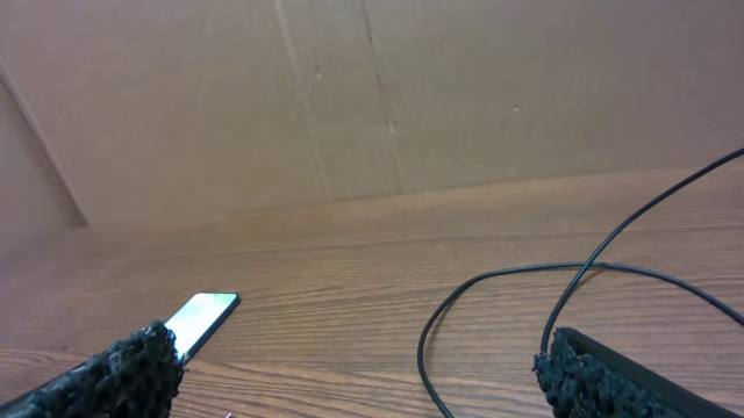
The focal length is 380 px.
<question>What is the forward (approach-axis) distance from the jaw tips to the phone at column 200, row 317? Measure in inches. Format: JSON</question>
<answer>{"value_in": 10.9}</answer>
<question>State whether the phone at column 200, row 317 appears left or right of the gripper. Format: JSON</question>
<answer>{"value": "left"}</answer>
